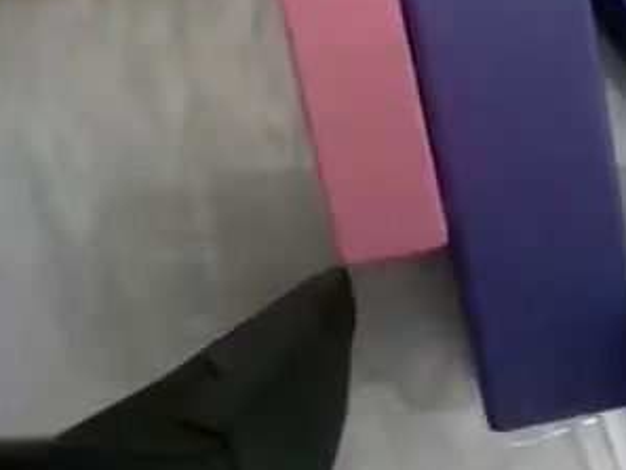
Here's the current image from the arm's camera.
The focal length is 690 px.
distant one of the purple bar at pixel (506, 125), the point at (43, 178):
point at (43, 178)
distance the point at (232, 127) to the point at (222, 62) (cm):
1.0
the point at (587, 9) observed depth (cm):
8.3
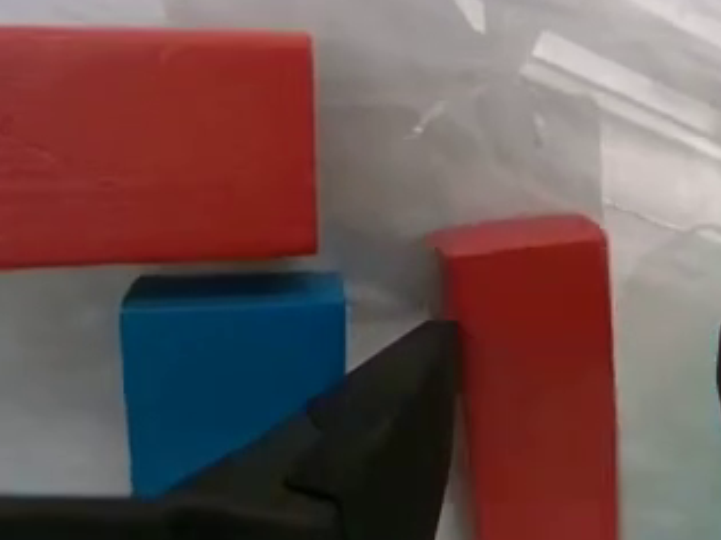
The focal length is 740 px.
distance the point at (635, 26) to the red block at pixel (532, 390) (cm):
6.1
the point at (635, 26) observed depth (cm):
11.3
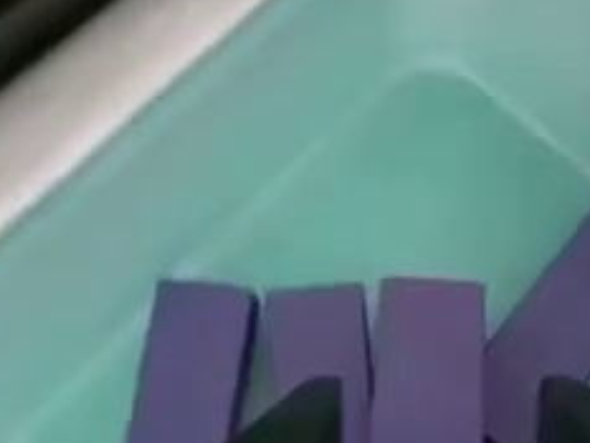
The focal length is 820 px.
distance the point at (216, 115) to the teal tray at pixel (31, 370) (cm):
8.0
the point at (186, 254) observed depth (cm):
22.5
